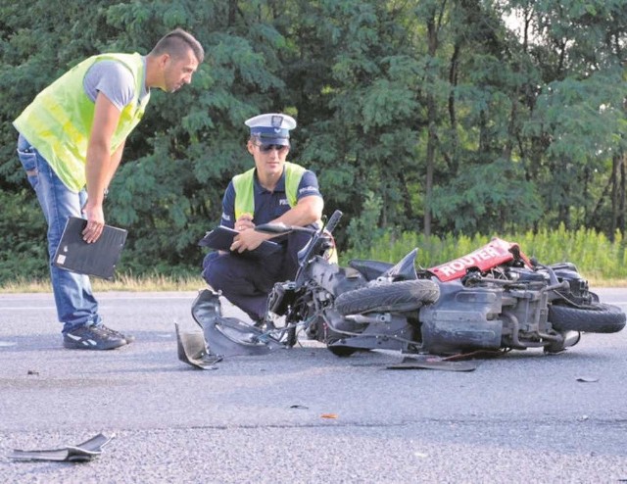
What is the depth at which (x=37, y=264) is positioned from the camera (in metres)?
37.5

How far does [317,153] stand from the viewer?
34.5 metres

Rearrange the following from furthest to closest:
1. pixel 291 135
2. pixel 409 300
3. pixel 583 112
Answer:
pixel 291 135 → pixel 583 112 → pixel 409 300

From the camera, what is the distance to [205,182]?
34252mm

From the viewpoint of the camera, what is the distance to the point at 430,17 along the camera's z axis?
3486cm

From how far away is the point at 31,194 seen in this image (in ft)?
132

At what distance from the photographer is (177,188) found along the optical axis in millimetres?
34429

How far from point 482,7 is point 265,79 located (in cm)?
460

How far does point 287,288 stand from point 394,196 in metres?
24.8

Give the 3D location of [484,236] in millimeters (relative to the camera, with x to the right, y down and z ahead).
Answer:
(3055, -96, 32329)

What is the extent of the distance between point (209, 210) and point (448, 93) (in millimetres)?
6152

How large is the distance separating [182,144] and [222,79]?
4349 mm

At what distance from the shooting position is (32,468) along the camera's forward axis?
19.6 ft

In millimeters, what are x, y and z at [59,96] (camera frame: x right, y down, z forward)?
(-1530, -876, 10890)

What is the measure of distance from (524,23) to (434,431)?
29.1 m

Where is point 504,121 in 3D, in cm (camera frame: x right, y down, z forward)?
(369, -234, 3504)

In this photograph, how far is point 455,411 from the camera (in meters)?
7.70

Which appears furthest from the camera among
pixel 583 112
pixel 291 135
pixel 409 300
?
pixel 291 135

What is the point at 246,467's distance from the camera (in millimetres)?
6068

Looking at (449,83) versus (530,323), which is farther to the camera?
(449,83)

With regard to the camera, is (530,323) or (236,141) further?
(236,141)

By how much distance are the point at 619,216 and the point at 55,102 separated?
3051 centimetres

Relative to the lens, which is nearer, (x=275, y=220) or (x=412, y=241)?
(x=275, y=220)
